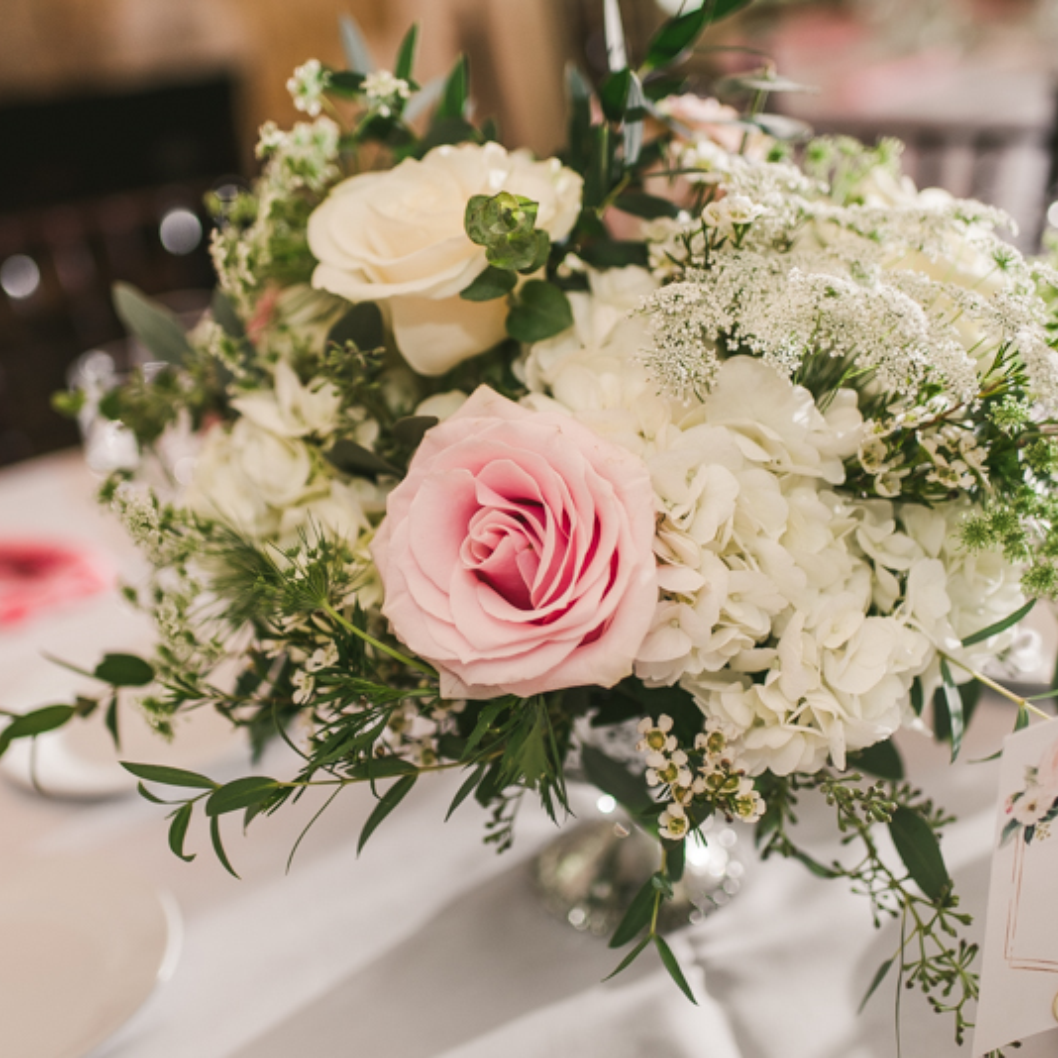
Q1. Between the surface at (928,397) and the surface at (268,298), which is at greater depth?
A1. That would be the surface at (268,298).

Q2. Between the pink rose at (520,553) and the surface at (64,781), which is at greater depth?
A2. That would be the surface at (64,781).

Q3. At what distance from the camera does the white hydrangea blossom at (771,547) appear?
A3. Around 46.3 cm.

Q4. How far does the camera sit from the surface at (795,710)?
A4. Estimated at 46.3 cm.

